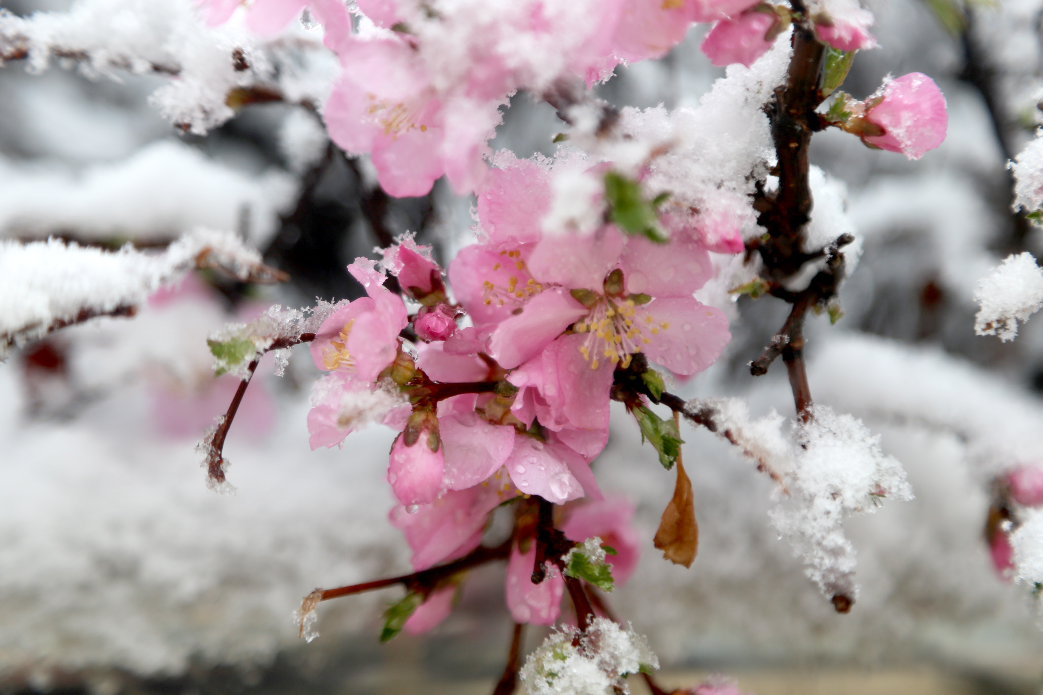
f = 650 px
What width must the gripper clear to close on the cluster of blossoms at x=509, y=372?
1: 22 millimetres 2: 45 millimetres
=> 2
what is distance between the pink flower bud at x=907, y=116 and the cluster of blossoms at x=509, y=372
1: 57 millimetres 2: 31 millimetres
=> 1
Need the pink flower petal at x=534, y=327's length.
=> 12 millimetres
